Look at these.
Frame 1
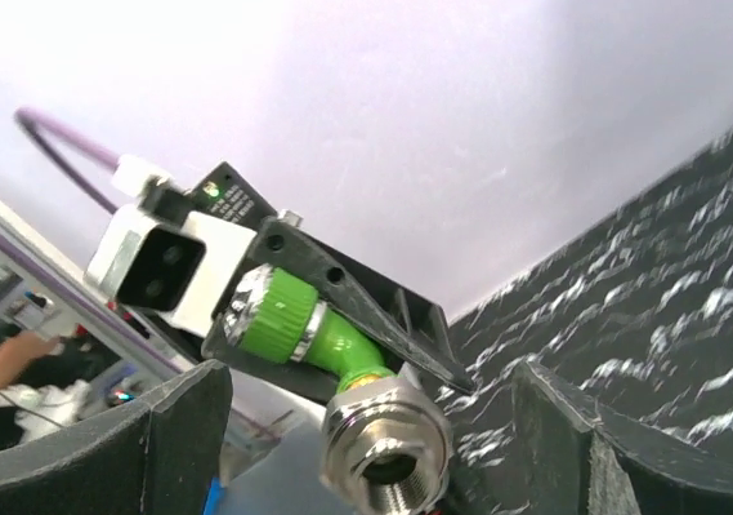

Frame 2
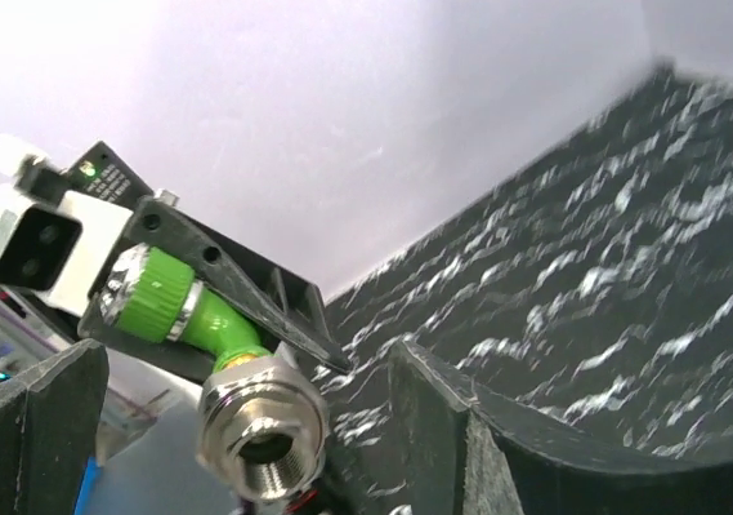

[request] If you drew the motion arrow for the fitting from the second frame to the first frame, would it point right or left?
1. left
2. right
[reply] 2.
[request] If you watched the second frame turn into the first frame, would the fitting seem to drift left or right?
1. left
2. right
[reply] 2.
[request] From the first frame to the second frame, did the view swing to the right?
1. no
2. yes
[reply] 2.
